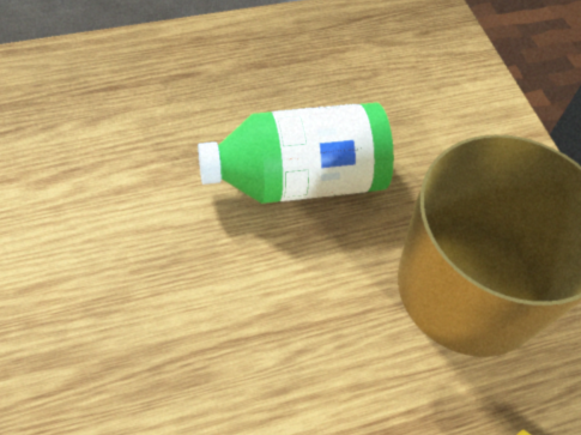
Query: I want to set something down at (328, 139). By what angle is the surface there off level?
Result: 21°.
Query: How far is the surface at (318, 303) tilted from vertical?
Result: 90°.
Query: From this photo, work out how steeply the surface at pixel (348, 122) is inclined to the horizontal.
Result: 0°.
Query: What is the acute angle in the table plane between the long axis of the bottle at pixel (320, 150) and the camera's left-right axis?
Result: 11°.
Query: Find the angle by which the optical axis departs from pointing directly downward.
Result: 32°.
